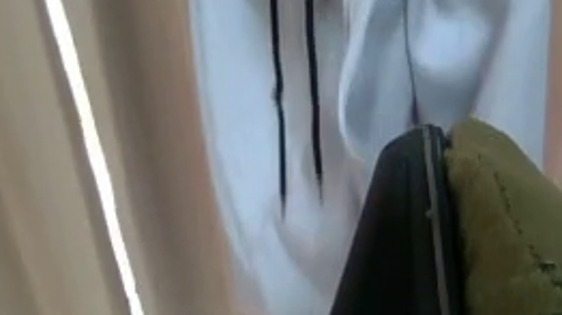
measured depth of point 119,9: 73.9 cm
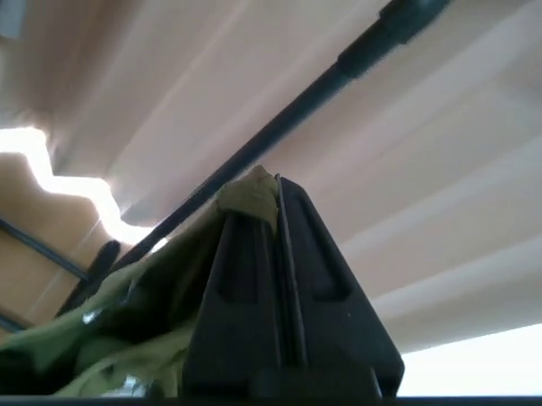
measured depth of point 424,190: 68.3 cm
